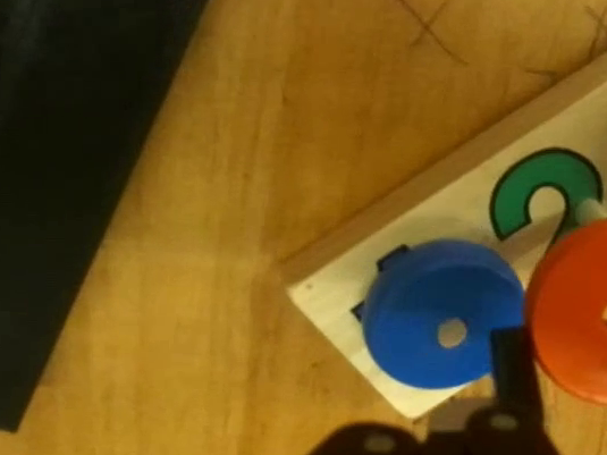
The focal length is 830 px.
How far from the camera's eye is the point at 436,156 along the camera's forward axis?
0.19 meters

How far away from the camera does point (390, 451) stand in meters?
0.12

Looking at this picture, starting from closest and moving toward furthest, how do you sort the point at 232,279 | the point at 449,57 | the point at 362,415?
the point at 449,57 → the point at 232,279 → the point at 362,415

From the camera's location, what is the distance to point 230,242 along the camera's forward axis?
0.631ft

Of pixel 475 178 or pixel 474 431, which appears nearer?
pixel 474 431

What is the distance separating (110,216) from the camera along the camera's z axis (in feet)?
0.56

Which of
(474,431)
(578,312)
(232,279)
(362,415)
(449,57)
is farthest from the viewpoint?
(362,415)

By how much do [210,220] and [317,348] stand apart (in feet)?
0.15

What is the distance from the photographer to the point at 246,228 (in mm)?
191

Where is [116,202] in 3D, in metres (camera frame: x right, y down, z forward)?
(-0.034, -0.004, 0.168)

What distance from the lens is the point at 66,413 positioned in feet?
0.69

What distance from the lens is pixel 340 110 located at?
0.18 m

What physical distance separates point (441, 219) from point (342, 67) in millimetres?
39

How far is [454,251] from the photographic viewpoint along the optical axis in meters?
0.18

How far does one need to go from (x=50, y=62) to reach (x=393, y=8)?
0.208 feet

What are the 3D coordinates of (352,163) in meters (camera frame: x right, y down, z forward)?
(0.011, -0.014, 0.185)

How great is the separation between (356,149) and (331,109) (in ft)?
0.04

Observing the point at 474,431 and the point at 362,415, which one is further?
the point at 362,415

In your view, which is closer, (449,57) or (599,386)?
(599,386)

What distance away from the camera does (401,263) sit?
18.2 cm

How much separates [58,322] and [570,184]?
11.1 cm

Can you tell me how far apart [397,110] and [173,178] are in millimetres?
49

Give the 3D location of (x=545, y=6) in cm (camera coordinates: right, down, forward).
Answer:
(5.0, -4.7, 17.1)
